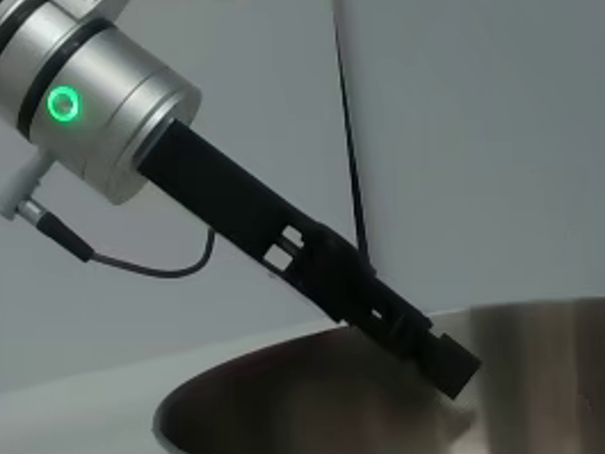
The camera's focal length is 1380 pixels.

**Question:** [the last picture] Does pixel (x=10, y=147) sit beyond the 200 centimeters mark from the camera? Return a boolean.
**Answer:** false

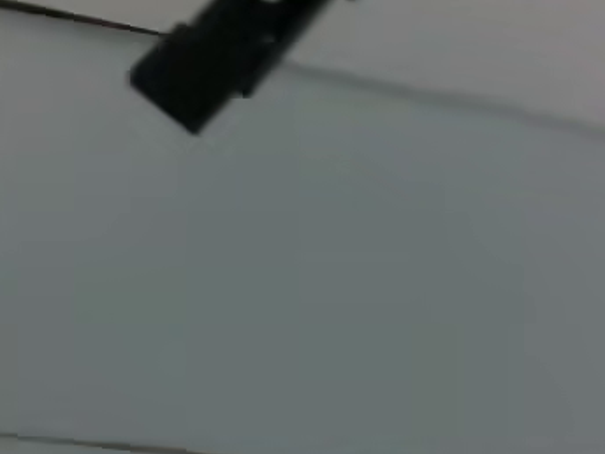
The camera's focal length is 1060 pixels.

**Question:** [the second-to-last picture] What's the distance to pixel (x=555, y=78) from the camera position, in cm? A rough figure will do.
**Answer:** about 80 centimeters

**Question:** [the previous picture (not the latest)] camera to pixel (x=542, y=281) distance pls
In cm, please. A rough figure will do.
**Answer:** about 84 centimeters

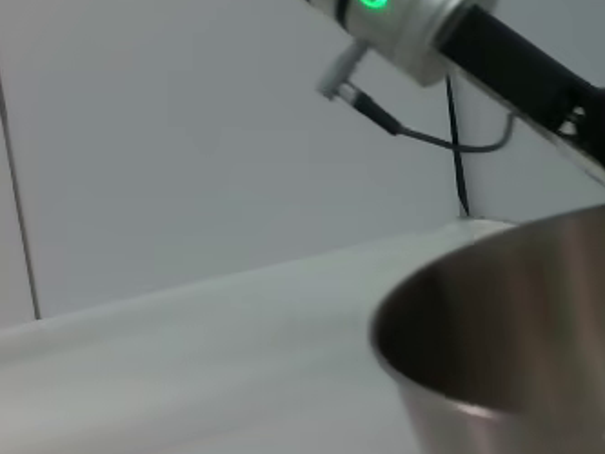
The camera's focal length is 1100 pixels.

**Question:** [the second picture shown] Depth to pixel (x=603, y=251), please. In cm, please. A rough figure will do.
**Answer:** about 63 centimeters

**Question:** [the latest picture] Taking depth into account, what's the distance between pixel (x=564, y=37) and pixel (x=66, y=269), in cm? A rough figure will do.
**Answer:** about 41 centimeters

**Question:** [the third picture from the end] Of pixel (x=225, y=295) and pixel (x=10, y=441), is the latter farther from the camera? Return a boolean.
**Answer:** false

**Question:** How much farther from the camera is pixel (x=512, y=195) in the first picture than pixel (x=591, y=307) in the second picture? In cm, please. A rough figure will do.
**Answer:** 23 centimeters

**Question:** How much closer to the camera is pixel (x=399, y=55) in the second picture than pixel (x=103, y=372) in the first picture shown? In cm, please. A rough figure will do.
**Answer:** 24 centimeters

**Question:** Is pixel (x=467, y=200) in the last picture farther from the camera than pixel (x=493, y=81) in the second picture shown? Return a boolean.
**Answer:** true

